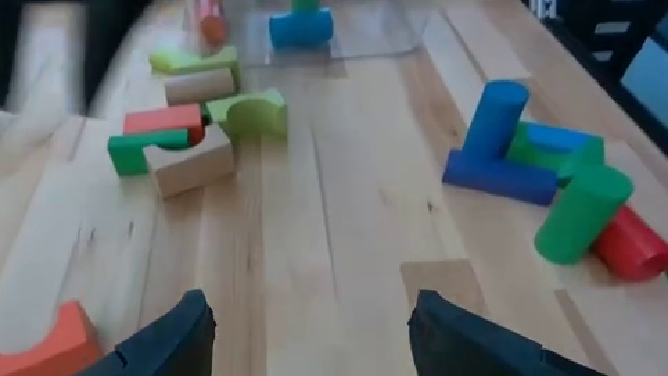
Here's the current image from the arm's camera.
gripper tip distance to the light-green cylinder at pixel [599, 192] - 9 inches
